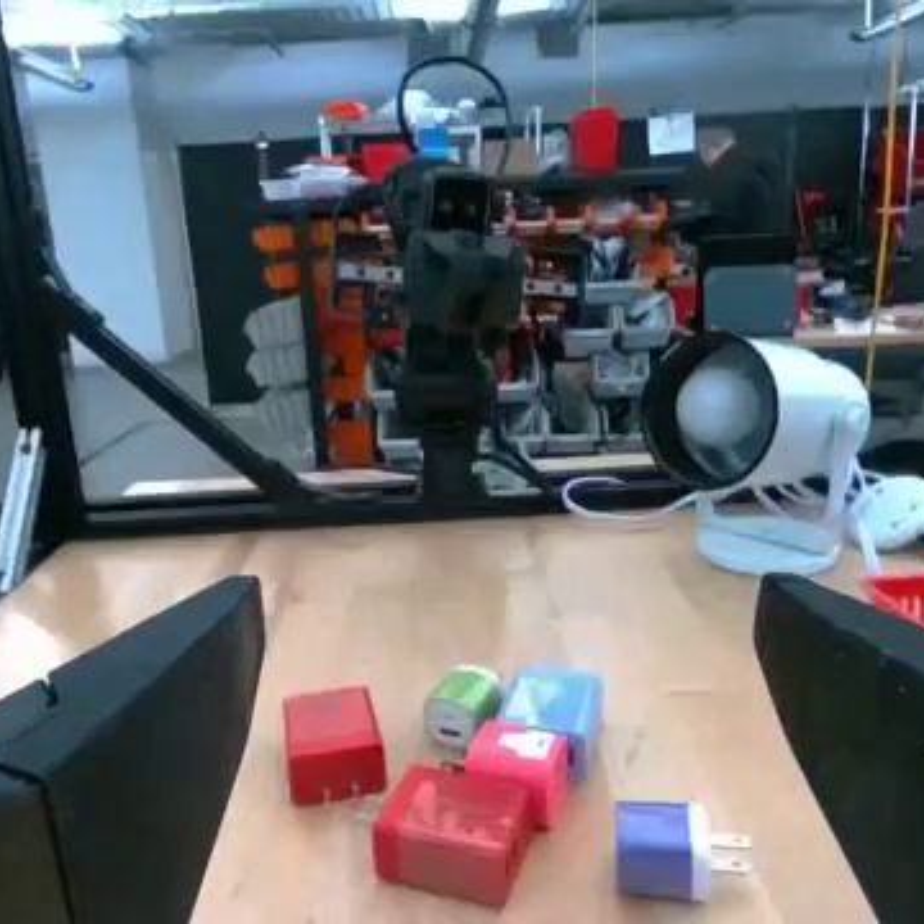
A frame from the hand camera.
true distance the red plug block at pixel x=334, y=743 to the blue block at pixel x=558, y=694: 11.1 cm
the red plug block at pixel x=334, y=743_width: 4.2 cm
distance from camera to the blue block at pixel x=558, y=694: 40.9 cm
